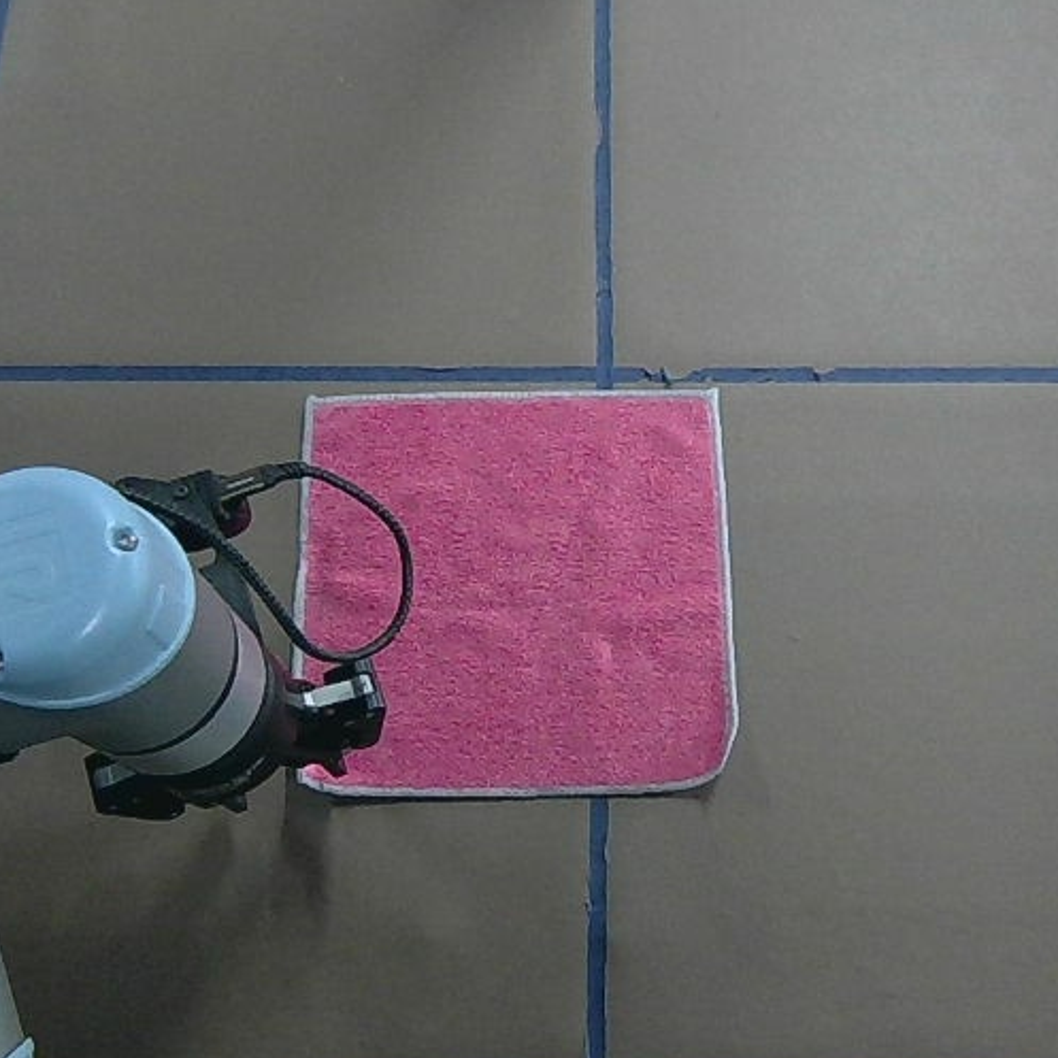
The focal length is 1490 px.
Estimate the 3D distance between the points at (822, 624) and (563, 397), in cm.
20.5
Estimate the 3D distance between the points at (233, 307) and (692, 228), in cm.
28.9
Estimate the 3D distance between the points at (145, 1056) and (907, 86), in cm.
73.9
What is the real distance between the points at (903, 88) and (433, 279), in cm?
33.4
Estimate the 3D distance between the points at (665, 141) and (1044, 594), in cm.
37.4
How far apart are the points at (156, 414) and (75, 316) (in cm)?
8.3
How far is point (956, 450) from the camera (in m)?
0.886
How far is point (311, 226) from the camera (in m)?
0.934
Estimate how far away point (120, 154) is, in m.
0.945
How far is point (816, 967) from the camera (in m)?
0.779
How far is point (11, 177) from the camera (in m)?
0.940
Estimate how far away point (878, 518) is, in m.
0.863
